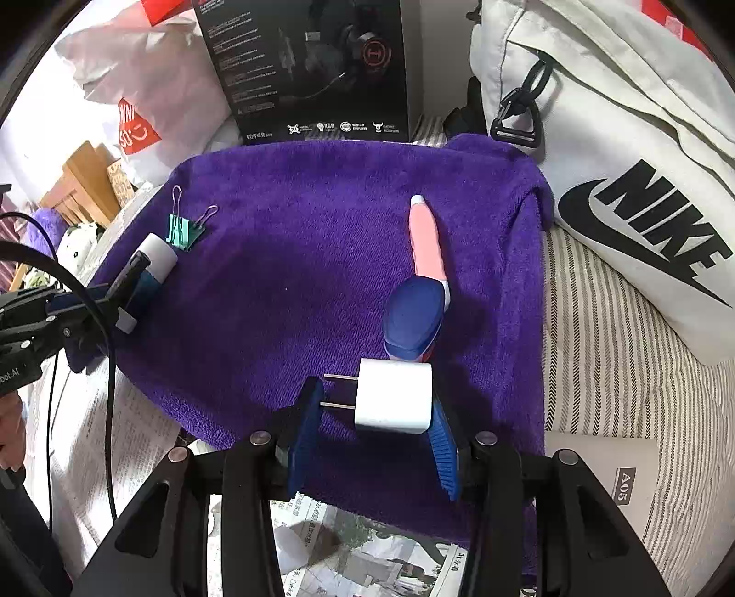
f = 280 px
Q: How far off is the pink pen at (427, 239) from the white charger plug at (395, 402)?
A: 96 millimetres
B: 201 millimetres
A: A: 96 millimetres
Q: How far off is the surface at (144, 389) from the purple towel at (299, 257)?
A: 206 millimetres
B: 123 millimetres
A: B: 123 millimetres
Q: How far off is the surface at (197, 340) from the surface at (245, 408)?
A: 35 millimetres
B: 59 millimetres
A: B: 59 millimetres
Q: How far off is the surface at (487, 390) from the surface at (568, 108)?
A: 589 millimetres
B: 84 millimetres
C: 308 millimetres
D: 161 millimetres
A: D: 161 millimetres
